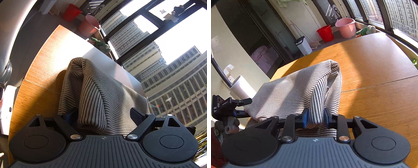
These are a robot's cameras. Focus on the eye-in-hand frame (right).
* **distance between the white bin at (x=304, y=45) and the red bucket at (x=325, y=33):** 53 centimeters
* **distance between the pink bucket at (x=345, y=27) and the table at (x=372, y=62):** 167 centimeters
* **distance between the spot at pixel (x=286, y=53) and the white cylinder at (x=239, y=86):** 134 centimeters
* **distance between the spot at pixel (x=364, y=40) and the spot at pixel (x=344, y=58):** 13 centimeters
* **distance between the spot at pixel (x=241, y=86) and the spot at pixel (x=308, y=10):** 219 centimeters
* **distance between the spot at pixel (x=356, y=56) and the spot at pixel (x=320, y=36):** 217 centimeters
